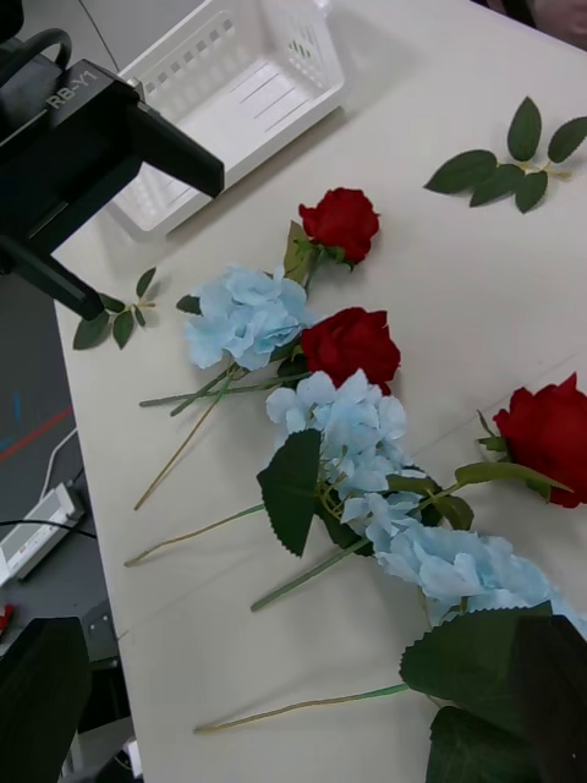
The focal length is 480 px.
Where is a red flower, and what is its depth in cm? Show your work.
Position in the image: (351, 222)
Endpoints: (315, 241), (373, 211)
Size in pixels = √((373 - 315)² + (241 - 211)²) = 65 px
Actual size ≈ 6.8 cm
Distance from the camera = focal length × actual size / size in pixels = 480 × 6.8 / 65 = 50.2 cm
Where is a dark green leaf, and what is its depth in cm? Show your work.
Position in the image: (287, 491)
Endpoints: (282, 542), (291, 435)
Size in pixels = √((291 - 282)² + (542 - 435)²) = 107 px
Actual size ≈ 6.9 cm
Distance from the camera = focal length × actual size / size in pixels = 480 × 6.9 / 107 = 31.0 cm
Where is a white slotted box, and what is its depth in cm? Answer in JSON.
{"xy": [243, 86], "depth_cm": 76.4}
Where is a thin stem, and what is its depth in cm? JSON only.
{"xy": [274, 713], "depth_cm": 37.1}
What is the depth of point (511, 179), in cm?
47.8
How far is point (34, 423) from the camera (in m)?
1.827
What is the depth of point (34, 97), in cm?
23.5
